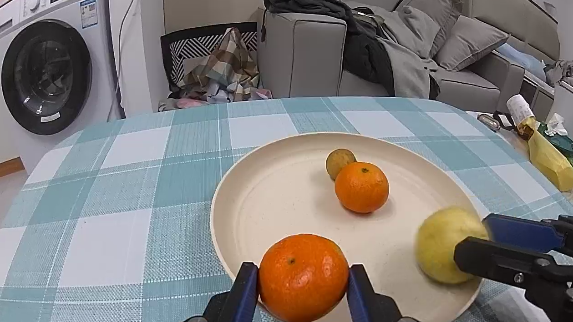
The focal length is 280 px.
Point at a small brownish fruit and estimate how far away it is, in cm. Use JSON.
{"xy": [340, 161], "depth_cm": 21.9}
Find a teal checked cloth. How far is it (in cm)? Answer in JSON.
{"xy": [105, 209], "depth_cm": 19.9}
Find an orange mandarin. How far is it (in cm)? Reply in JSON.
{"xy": [303, 277], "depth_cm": 10.9}
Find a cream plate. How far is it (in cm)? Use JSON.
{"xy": [265, 204], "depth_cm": 21.0}
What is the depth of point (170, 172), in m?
0.242
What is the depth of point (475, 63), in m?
1.190
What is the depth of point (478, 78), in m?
1.137
